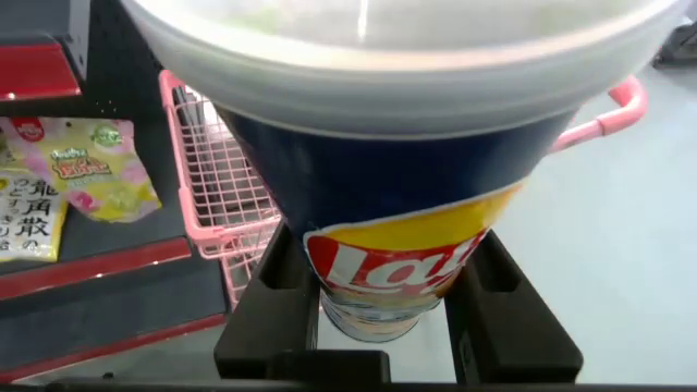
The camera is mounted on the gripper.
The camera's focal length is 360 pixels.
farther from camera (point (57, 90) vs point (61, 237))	point (61, 237)
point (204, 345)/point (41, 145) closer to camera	point (41, 145)
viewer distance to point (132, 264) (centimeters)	63.9
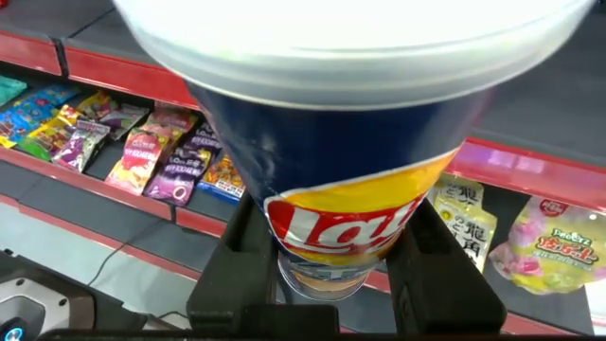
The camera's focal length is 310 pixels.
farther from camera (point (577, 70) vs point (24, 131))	point (24, 131)
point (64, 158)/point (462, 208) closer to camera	point (462, 208)
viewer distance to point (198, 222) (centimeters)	71.8
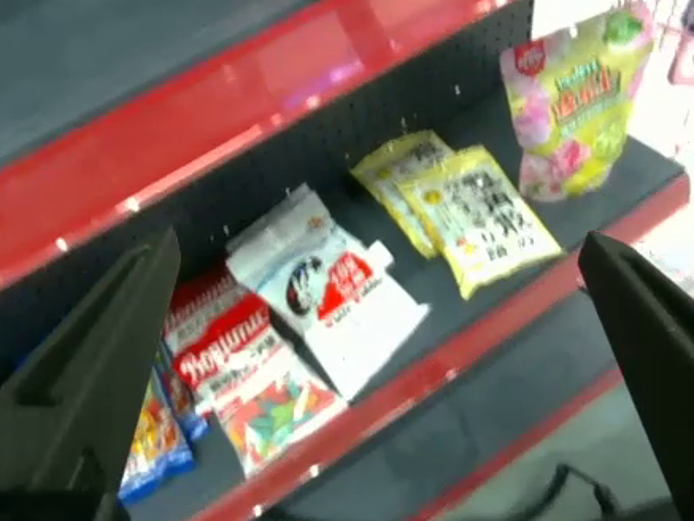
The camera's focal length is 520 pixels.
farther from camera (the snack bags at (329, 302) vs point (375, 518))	point (375, 518)
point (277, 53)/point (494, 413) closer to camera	point (277, 53)
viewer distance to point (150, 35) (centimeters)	24.1
